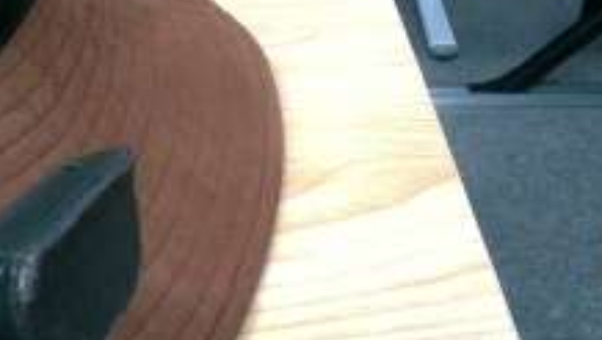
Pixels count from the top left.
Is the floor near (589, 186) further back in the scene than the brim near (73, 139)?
yes
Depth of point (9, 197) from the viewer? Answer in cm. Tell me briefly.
15.1 centimetres or so.
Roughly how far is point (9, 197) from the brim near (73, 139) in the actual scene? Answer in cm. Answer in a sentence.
That's roughly 2.8 centimetres.
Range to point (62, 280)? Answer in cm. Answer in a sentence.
I'd say 7.1 centimetres.
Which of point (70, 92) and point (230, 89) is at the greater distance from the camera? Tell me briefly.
Point (230, 89), by depth.
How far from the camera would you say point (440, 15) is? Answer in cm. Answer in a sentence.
It's roughly 160.4 centimetres from the lens.
